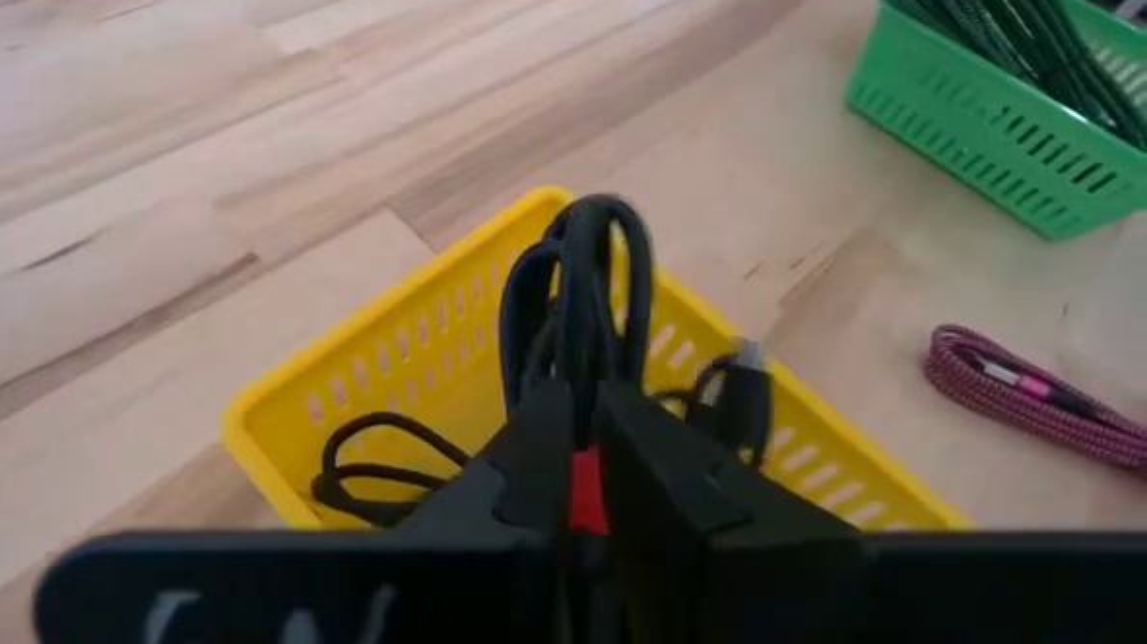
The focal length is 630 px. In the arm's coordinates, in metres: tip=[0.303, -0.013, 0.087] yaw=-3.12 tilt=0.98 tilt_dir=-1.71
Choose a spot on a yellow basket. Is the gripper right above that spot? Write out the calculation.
Yellow basket: at (406, 361)
Spot straight below the gripper: (493, 546)
Offset right in the picture ≈ -0.032 m
Offset up in the picture ≈ 0.038 m
Picture right, in the arm's axes = (cos(yaw), sin(yaw)) = (cos(-3.12), sin(-3.12)) = (-1.000, -0.022)
Picture up, in the arm's axes = (-sin(yaw), cos(yaw)) = (0.022, -1.000)
Move = offset right × picture right + offset up × picture up = -0.032 × (-1.000, -0.022) + 0.038 × (0.022, -1.000) = (0.033, -0.037) m
New position = tip + move = (0.303, -0.013) + (0.033, -0.037) = (0.336, -0.050) m
Length of the move = √(0.033² + (-0.037)²) = 0.050 m
Lined up (within 0.02 m)? 0.050 ≥ 0.02, so no
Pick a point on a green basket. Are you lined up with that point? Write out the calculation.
Green basket: at (1045, 161)
Spot straight below the gripper: (493, 546)
Offset right in the picture ≈ 0.237 m
Offset up in the picture ≈ 0.164 m
Picture right, in the arm's axes = (cos(yaw), sin(yaw)) = (cos(-3.12), sin(-3.12)) = (-1.000, -0.022)
Picture up, in the arm's axes = (-sin(yaw), cos(yaw)) = (0.022, -1.000)
Move = offset right × picture right + offset up × picture up = 0.237 × (-1.000, -0.022) + 0.164 × (0.022, -1.000) = (-0.233, -0.169) m
New position = tip + move = (0.303, -0.013) + (-0.233, -0.169) = (0.070, -0.182) m
Length of the move = √((-0.233)² + (-0.169)²) = 0.288 m
Lined up (within 0.02 m)? 0.288 ≥ 0.02, so no
